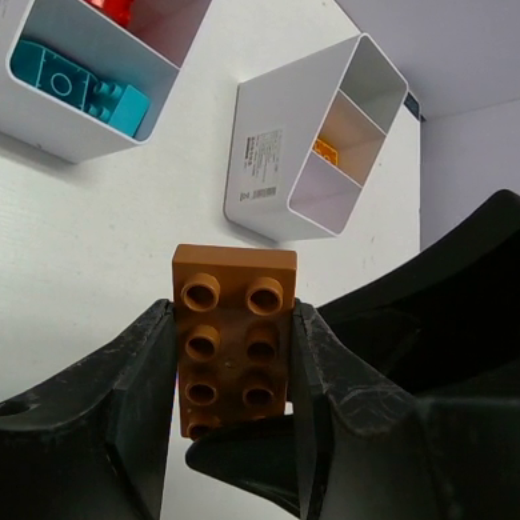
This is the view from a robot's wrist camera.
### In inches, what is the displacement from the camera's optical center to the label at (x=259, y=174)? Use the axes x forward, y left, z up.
[18.1, -0.2, 2.8]

